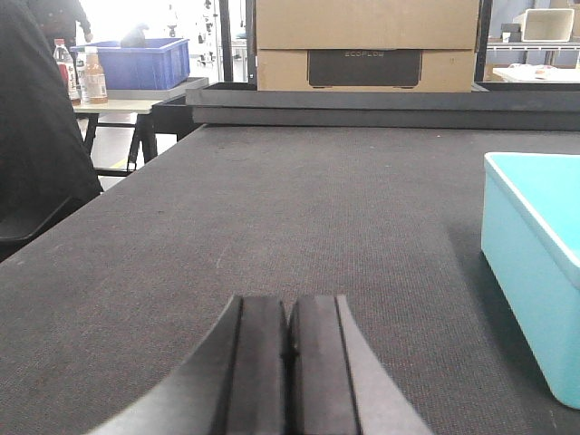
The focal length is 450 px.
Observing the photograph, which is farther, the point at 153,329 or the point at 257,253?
the point at 257,253

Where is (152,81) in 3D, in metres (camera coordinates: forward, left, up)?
(1.541, 0.429, 0.399)

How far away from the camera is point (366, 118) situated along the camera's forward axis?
3.267ft

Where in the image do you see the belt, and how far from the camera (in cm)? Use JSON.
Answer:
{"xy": [273, 208], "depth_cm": 57.7}

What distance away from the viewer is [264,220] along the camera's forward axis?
54.3cm

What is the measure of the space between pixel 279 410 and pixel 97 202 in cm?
58.9

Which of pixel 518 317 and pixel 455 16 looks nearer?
pixel 518 317

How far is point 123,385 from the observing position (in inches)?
11.68

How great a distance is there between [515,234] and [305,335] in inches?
12.42

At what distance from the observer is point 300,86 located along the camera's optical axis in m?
1.01

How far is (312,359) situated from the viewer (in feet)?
0.28

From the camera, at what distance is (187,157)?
0.81 m

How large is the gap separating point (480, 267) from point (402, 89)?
2.097ft

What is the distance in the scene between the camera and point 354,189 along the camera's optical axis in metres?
0.64

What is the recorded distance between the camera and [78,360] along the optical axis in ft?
1.05

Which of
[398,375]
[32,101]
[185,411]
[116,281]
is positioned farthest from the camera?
[32,101]

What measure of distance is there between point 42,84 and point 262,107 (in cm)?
44.6

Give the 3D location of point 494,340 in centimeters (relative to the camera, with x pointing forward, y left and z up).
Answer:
(33.4, -16.0, -10.6)

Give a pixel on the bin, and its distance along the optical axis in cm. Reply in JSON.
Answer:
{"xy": [535, 273], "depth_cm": 30.9}
